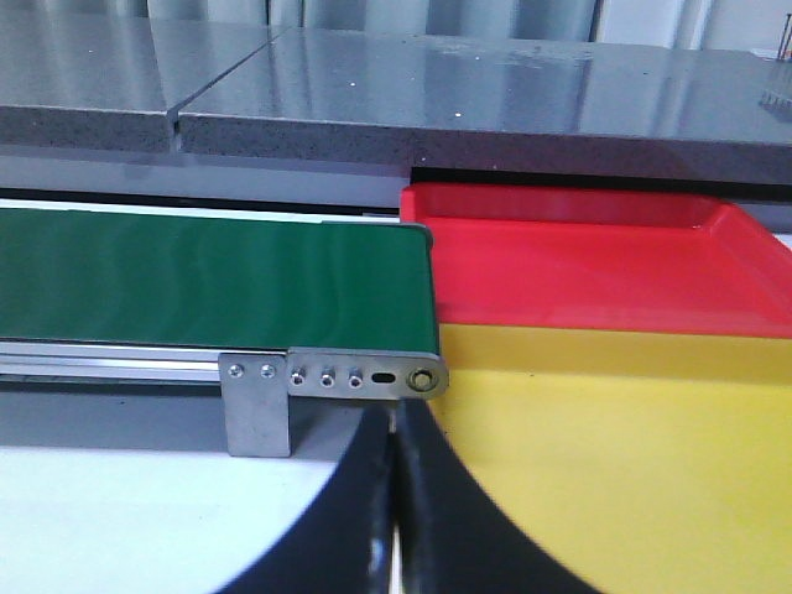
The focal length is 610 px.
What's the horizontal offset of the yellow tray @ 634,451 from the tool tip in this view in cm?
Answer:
13.1 cm to the right
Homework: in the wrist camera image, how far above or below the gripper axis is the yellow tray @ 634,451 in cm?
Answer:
13.8 cm down
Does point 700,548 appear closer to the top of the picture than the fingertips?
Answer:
No
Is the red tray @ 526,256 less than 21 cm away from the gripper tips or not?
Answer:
No
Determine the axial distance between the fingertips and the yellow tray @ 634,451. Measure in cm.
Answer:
Approx. 19.2 cm
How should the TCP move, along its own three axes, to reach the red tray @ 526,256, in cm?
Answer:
11.4 cm to the right, 9.9 cm down and 42.3 cm forward
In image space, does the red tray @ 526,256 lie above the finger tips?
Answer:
Yes
